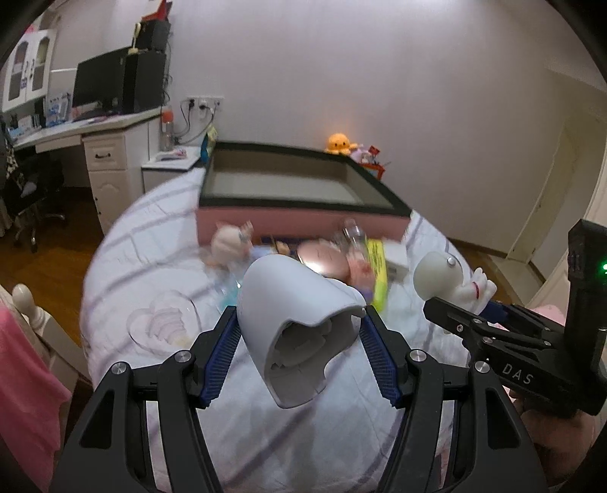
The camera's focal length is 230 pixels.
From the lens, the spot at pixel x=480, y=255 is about 2065mm away.
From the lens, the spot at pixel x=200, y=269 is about 214mm away.
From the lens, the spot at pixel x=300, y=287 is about 89mm away.
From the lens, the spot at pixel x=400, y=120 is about 1319mm away.
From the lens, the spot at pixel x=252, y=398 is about 132mm away.
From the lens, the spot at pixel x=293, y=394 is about 90mm away.
